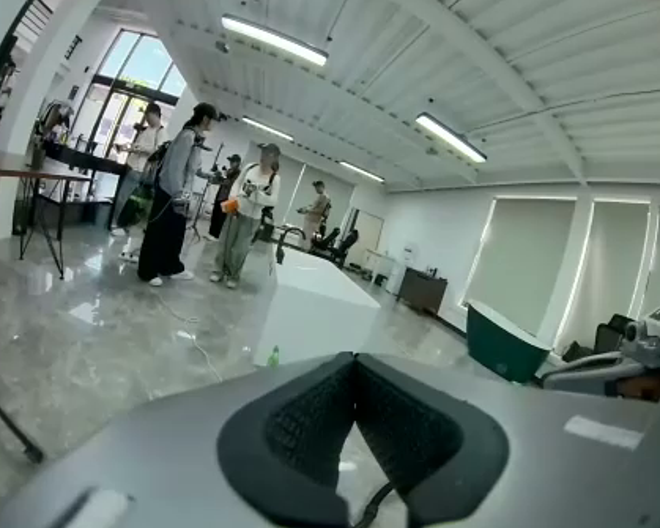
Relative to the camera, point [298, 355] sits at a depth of 153 cm.
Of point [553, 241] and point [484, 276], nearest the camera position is point [553, 241].
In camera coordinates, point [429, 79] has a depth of 207 cm.
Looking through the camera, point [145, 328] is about 131 cm away.
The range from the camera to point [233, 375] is 129 cm.
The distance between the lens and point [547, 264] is 278 cm.
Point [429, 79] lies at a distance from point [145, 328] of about 345 cm.
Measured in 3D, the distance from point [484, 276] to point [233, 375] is 418 cm.
